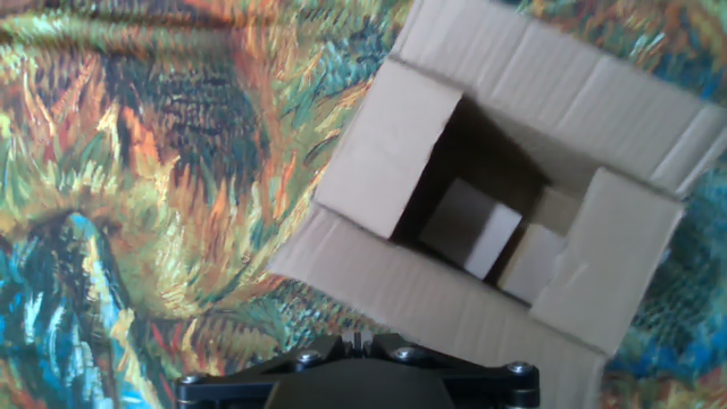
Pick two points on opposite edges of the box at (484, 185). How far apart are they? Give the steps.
True size ≈ 20.7 cm
Edge pixels: (353, 121), (653, 268)
Apparent size = √((653 - 353)² + (268 - 121)²) = 334 px
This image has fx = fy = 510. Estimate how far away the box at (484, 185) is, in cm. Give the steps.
Distance = focal length × true size / apparent size = 510 × 20.7 / 334 = 31.6 cm
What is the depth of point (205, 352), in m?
0.47
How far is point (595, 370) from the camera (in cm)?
30.9
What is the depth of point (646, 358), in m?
0.44
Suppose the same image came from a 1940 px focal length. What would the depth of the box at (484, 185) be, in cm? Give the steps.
Distance = focal length × true size / apparent size = 1940 × 20.7 / 334 = 120.2 cm
